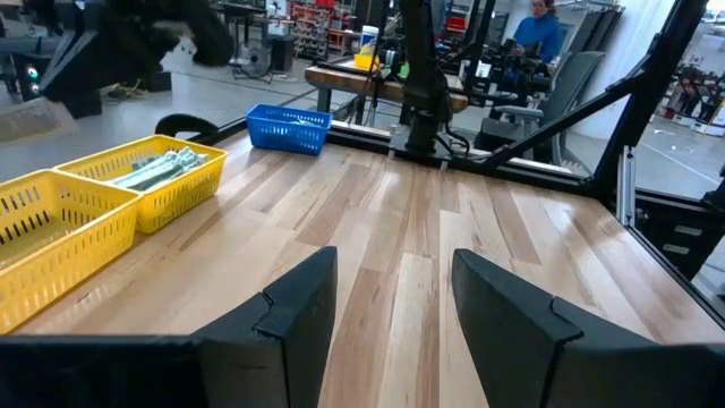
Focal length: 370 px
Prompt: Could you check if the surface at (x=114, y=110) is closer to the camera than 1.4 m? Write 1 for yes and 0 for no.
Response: 0

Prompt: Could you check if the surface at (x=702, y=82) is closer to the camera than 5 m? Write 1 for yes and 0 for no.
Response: 1

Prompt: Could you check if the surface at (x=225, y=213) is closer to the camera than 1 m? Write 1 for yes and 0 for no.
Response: 1

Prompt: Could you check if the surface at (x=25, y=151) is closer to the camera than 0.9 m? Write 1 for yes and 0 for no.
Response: 0

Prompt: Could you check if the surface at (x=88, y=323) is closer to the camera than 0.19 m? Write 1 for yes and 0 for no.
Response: 0

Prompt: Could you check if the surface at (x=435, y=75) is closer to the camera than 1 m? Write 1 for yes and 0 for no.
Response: 1

